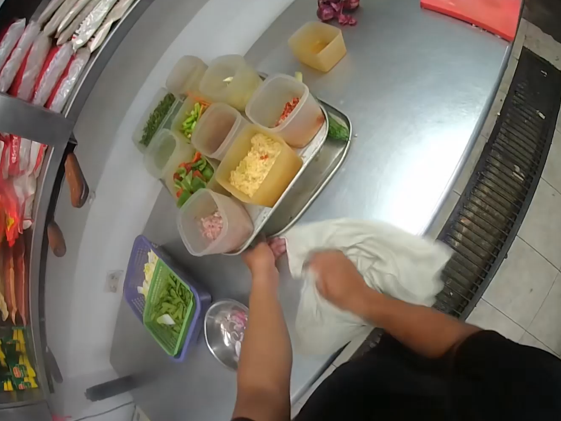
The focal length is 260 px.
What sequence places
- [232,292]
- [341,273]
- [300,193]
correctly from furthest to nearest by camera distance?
[232,292], [300,193], [341,273]

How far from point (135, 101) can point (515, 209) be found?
1721 millimetres

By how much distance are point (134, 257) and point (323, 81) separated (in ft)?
2.53

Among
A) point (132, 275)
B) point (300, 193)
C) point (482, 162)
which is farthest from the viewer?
point (482, 162)

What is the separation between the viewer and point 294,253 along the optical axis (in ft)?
1.83

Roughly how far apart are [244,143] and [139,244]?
52.3 centimetres

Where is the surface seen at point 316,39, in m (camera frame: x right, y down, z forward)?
(0.078, -0.443, 0.562)

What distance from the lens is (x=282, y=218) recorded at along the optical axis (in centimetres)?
59.4

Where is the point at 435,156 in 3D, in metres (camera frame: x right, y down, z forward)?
(0.324, -0.120, 0.474)

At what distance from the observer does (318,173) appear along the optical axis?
1.909 feet

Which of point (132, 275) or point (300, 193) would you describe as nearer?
point (300, 193)

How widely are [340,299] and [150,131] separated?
61.5 cm

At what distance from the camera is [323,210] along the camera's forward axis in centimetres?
57.2

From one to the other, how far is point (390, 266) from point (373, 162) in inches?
8.99

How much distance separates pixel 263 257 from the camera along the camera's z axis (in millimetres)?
515

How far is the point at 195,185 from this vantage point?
501 millimetres

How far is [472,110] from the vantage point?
0.44 metres

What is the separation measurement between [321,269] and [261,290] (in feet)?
0.39

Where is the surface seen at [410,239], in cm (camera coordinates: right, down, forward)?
(26.0, 5.8, 47.5)

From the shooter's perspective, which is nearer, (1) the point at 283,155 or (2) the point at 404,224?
(1) the point at 283,155

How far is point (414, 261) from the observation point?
0.46 m

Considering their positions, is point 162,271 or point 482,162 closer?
point 162,271

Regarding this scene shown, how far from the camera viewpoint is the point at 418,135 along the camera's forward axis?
0.49m
